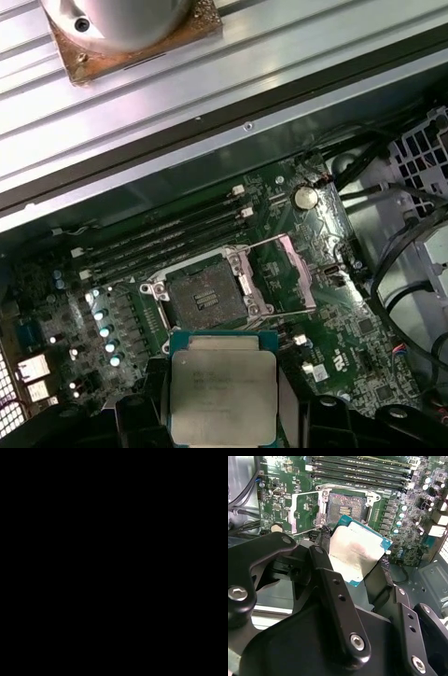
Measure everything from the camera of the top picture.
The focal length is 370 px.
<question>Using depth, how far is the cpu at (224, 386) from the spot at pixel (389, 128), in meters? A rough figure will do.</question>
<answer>Straight line: 0.28 metres.</answer>
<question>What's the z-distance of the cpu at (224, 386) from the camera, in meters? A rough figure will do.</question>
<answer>Looks like 0.15 metres.</answer>
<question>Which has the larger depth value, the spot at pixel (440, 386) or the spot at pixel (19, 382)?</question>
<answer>the spot at pixel (440, 386)</answer>
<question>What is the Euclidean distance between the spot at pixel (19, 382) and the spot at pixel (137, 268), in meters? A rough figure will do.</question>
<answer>0.13 metres or so.</answer>
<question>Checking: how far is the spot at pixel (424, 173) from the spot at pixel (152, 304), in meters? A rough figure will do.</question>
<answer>0.25 metres or so.</answer>
